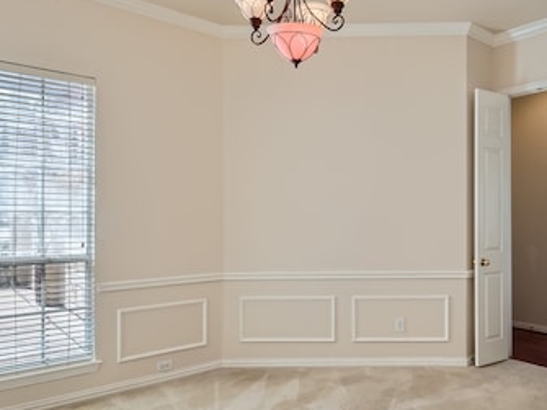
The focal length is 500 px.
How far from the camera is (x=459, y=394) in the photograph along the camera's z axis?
357cm

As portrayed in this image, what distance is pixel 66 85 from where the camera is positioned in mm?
3927

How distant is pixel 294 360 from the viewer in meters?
4.49

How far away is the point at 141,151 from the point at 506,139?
322 cm

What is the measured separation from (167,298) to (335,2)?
2.85 metres

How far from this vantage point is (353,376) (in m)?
4.10

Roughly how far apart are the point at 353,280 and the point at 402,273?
45 cm

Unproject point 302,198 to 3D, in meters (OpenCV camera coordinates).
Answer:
(0.28, -0.06, 4.50)

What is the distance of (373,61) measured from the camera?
4421 millimetres

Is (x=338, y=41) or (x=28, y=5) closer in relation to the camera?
(x=28, y=5)

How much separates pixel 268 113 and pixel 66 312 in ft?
7.34

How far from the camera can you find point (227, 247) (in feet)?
15.2

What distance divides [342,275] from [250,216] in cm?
98

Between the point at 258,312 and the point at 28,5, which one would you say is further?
the point at 258,312

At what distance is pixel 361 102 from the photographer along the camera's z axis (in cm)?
443

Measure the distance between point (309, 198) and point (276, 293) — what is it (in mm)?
900

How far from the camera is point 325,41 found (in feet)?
14.7

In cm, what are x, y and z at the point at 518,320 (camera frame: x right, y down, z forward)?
(291, 138, 550)

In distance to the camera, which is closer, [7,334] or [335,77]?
[7,334]

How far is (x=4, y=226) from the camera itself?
369 centimetres

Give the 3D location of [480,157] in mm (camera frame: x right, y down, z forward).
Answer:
(1864, -427, 4228)
